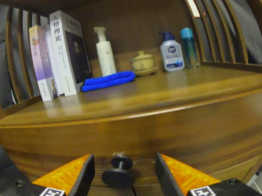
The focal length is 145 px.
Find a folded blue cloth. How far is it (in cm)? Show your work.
Position in the image: (108, 81)
Endpoints: (81, 86), (135, 75)
Apparent size = √((135 − 81)² + (86 − 75)²) = 55 px
Actual size ≈ 13.5 cm
Depth = focal length × actual size ÷ apparent size = 145 × 13.5 ÷ 55 = 35.6 cm
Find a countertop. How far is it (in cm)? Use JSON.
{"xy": [149, 96], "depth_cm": 18.9}
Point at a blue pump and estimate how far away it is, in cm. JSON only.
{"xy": [171, 53], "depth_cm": 38.1}
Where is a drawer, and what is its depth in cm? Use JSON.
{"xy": [149, 140], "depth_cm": 15.8}
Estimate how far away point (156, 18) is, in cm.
43.1
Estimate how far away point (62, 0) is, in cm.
34.3
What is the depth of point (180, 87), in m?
0.205
